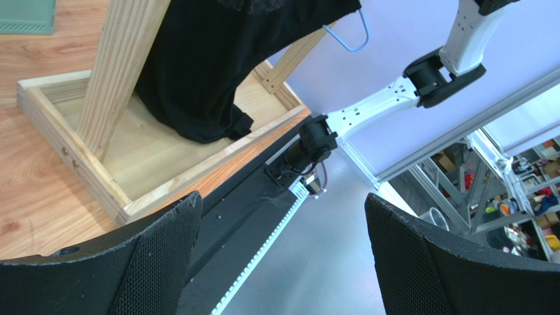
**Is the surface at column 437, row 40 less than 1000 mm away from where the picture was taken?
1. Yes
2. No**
1

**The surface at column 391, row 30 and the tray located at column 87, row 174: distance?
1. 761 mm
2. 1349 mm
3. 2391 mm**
1

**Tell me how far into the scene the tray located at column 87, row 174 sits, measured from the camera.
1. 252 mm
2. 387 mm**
2

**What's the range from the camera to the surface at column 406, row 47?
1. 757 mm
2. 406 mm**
1

